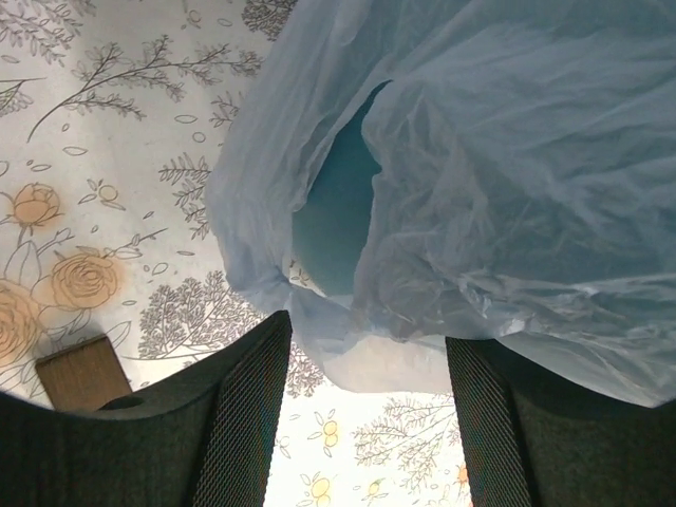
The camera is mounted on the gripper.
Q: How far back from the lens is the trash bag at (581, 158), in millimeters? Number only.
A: 94
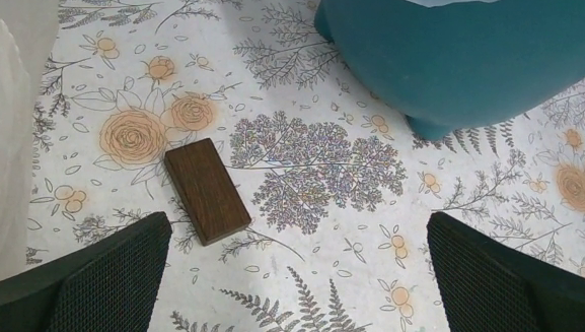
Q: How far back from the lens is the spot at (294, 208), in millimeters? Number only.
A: 287
